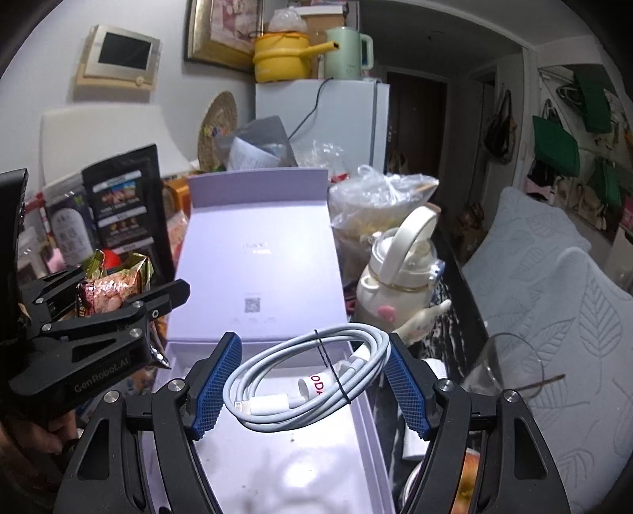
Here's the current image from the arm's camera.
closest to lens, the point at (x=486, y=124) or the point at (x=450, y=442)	point at (x=450, y=442)
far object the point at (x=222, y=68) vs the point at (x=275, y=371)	point at (x=222, y=68)
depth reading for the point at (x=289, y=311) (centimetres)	28.0
